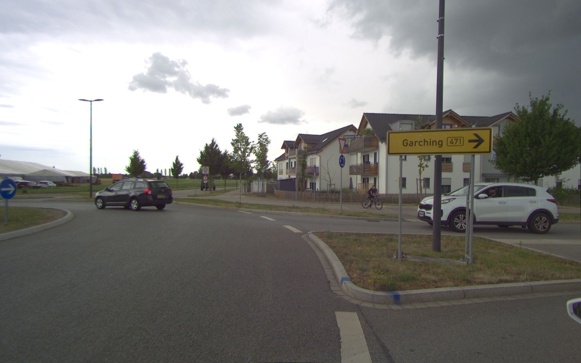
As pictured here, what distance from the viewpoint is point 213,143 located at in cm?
3778

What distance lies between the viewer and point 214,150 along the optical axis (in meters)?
38.0

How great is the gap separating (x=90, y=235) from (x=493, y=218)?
12.0 m

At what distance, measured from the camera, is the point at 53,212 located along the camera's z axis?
11.5 meters

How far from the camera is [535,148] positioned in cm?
1684

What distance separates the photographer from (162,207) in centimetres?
1555

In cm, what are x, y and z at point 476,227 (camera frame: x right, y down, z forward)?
(660, 150, 1069)

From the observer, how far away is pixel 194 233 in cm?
789

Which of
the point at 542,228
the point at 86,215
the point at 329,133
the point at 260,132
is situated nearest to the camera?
the point at 542,228

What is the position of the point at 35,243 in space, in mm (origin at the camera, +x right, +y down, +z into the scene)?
(-5459, 1215, 6315)

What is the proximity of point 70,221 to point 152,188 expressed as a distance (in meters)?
4.90

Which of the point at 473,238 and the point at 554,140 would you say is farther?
the point at 554,140

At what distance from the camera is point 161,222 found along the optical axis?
31.9ft

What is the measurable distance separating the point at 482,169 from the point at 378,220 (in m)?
27.9

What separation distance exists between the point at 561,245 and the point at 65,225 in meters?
13.3

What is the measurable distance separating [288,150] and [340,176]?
37.1ft

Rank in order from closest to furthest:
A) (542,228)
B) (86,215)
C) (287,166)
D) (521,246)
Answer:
(521,246)
(542,228)
(86,215)
(287,166)

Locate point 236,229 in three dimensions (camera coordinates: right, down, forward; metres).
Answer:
(-1.65, 1.29, 8.76)

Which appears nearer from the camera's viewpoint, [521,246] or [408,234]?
[521,246]

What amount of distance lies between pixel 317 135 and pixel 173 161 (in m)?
27.7

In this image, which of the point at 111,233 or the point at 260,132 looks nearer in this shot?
the point at 111,233

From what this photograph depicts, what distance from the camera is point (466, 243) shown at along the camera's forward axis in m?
7.20

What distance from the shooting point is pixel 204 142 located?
123 feet
